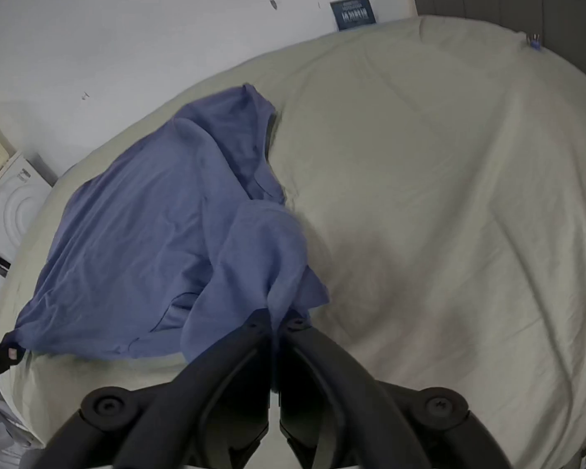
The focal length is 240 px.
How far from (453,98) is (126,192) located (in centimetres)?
49.7

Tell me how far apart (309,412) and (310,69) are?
1.743 feet

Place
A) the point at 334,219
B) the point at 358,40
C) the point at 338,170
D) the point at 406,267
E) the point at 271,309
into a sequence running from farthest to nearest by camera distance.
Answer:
the point at 358,40 → the point at 338,170 → the point at 334,219 → the point at 406,267 → the point at 271,309

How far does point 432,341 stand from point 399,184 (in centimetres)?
13.3

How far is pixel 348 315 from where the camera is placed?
0.15 m

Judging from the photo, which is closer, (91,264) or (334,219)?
(334,219)

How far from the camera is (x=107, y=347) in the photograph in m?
0.17

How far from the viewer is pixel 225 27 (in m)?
0.65

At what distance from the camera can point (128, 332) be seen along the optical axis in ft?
0.58

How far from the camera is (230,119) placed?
31.4cm

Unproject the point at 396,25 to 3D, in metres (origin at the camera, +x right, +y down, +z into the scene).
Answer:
(0.353, -0.649, 0.502)

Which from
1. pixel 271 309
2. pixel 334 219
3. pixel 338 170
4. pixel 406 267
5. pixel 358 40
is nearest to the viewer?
pixel 271 309

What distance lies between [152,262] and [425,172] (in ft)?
0.94

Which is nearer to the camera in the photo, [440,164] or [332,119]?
[440,164]

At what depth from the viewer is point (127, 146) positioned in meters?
0.56

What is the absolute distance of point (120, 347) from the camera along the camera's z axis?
170 mm

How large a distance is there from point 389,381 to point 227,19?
42.85 inches

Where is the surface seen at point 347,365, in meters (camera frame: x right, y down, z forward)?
(0.018, 0.043, 0.069)

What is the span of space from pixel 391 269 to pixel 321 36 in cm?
90.4

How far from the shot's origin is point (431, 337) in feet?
0.41

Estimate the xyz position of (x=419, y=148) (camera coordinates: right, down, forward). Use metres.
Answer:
(0.131, -0.084, 0.208)

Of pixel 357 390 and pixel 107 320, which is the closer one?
pixel 357 390

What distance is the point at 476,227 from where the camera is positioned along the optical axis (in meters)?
0.15
